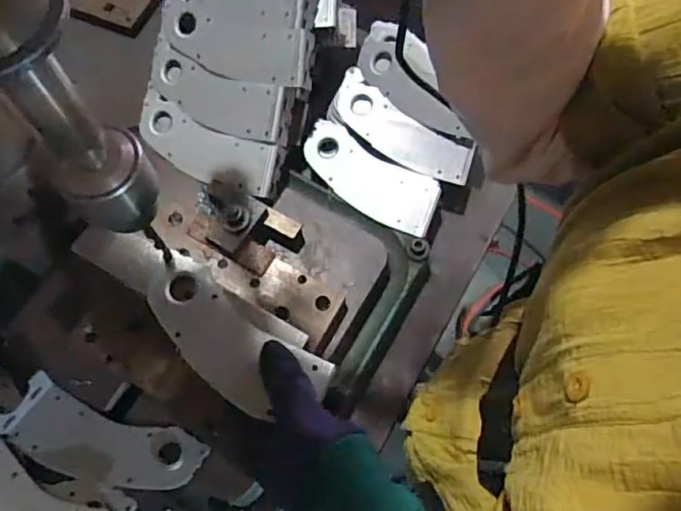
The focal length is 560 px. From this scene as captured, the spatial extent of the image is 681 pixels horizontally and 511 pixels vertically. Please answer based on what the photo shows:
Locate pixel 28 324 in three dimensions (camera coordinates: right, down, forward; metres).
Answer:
(-0.329, 0.072, 0.581)

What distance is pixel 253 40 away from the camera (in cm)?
59.9

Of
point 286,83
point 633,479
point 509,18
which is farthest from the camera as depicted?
point 286,83

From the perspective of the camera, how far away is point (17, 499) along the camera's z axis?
1.553ft

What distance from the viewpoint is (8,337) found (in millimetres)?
582

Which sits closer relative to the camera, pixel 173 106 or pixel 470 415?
pixel 470 415

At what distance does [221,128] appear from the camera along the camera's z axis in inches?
24.18

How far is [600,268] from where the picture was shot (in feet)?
0.841

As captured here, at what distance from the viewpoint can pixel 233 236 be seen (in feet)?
1.826

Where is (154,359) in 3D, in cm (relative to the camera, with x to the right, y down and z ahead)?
(-17.9, 10.0, 53.4)

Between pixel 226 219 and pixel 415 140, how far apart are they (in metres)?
0.243

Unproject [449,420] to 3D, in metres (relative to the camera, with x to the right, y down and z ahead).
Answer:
(0.081, 0.124, 0.431)

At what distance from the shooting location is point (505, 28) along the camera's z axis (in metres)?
0.261

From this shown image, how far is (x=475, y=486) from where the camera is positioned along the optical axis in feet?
1.294

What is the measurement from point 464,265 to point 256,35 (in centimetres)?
35.5

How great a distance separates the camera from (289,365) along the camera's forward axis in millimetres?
414

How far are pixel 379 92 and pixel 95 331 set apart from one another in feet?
1.368

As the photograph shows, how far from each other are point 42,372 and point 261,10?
1.435ft

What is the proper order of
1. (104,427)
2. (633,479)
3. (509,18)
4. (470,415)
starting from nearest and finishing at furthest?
(633,479) → (509,18) → (470,415) → (104,427)

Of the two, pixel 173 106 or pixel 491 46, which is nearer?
pixel 491 46

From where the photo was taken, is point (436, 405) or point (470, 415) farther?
point (436, 405)

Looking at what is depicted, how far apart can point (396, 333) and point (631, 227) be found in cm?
39.9

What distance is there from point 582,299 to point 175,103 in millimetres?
515
